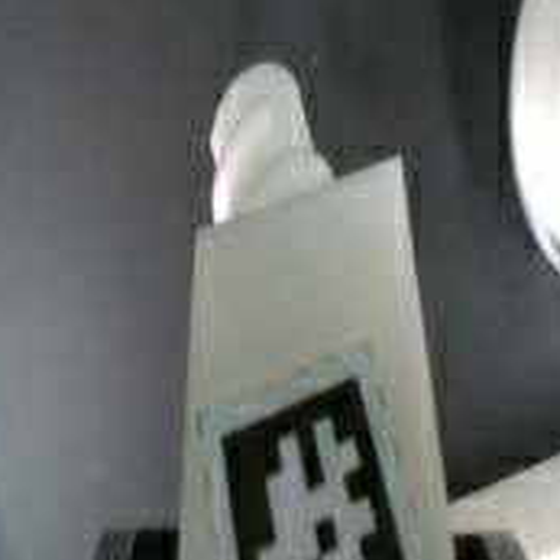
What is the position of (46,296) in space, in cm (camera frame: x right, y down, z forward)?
(-8.5, 0.3, 18.5)

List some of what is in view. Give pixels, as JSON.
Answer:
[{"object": "leg", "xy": [299, 360]}]

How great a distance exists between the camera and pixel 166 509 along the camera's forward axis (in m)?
0.205

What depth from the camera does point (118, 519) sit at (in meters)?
0.203

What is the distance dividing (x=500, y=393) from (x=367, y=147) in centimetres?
8.3

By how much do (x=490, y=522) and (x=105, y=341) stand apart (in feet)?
0.522

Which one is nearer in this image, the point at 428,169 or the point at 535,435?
the point at 428,169

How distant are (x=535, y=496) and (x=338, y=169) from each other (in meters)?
0.115

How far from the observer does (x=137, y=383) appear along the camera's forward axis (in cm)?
19.4

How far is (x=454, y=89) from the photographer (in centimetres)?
18.8

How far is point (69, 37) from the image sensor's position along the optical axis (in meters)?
0.171

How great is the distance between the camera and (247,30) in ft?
0.580

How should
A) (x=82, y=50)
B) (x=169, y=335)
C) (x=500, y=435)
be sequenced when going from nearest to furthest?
(x=82, y=50) → (x=169, y=335) → (x=500, y=435)

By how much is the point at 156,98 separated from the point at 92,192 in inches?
1.18

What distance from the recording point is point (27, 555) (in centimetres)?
20.2

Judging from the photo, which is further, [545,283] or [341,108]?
[545,283]

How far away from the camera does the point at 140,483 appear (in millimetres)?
202

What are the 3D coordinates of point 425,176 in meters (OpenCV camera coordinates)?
(0.054, -0.022, 0.192)
